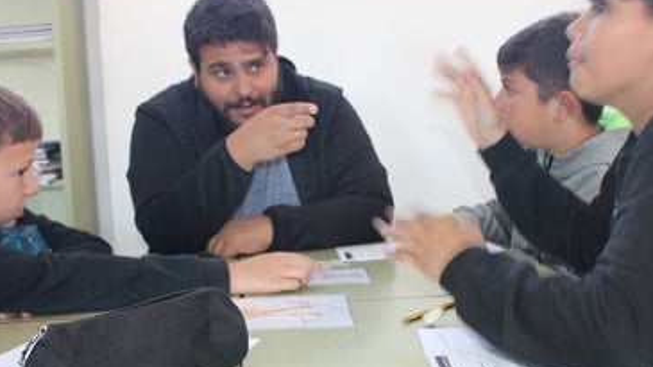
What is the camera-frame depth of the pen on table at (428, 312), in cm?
116.0
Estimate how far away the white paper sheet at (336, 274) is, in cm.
145.8
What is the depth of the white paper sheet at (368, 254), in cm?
168.2
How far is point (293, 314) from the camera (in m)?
1.20
